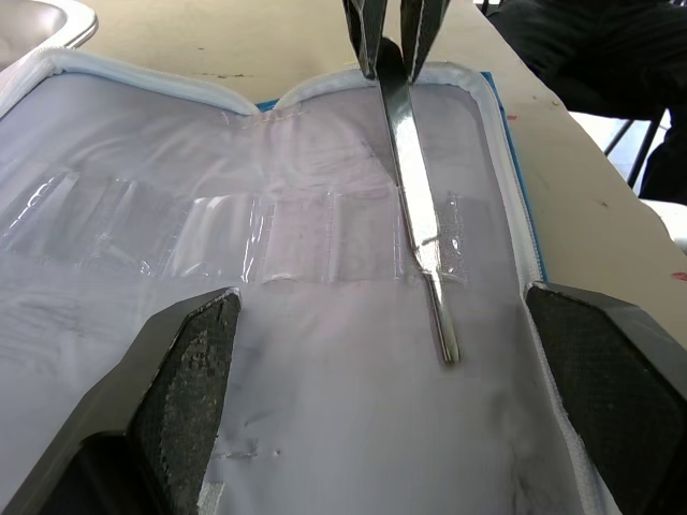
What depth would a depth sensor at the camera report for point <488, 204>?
0.125 meters
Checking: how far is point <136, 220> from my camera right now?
0.124 meters
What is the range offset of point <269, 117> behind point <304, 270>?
0.052 meters
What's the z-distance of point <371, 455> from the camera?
0.081 meters
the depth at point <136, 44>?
0.252 meters
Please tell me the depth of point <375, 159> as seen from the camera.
0.141 meters
